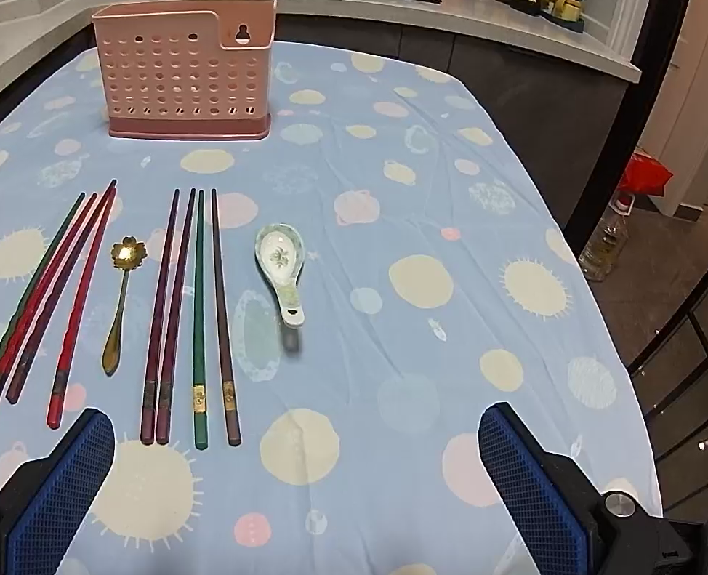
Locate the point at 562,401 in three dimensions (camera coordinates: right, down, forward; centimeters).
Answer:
(15.1, 8.0, 29.1)

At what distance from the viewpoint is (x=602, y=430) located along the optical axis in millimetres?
279

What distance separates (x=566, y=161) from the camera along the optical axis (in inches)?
43.82

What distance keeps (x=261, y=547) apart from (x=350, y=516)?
50mm

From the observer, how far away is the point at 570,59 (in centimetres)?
87.8

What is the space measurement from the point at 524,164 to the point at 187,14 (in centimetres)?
98.7

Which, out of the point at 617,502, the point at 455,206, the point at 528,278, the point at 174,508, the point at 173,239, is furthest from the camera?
the point at 455,206

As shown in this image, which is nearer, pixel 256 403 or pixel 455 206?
pixel 256 403

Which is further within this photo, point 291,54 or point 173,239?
point 291,54

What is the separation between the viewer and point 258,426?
246 millimetres

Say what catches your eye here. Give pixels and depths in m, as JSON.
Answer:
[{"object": "tabletop", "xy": [442, 206], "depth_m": 0.418}, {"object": "gold flower-bowl spoon", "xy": [119, 301], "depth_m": 0.288}, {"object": "white ceramic spoon", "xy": [281, 264], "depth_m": 0.333}, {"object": "pink perforated utensil holder", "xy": [186, 71], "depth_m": 0.387}]

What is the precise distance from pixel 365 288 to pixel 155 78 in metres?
0.300

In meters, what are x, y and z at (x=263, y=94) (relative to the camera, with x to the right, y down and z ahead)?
(-0.089, -0.198, 0.426)

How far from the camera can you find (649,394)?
4.041 feet

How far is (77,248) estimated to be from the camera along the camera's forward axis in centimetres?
31.1

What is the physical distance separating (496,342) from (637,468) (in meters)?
0.150

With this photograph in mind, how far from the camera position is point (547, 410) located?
0.284 metres

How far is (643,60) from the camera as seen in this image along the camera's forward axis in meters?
0.893
